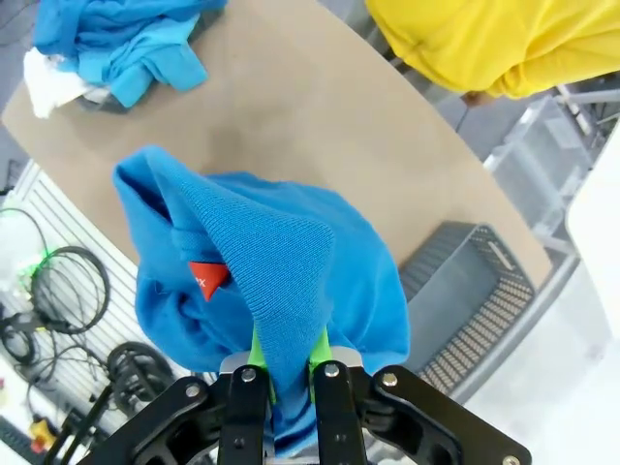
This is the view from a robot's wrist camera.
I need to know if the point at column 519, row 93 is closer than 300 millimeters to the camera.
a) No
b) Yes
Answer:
a)
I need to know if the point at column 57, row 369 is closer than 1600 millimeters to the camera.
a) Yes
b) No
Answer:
a)
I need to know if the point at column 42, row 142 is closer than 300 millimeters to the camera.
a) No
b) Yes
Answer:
a)
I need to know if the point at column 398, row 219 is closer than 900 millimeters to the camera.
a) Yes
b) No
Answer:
a)
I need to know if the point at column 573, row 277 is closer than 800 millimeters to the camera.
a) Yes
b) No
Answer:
b)
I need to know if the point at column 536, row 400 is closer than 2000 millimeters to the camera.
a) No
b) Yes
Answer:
b)
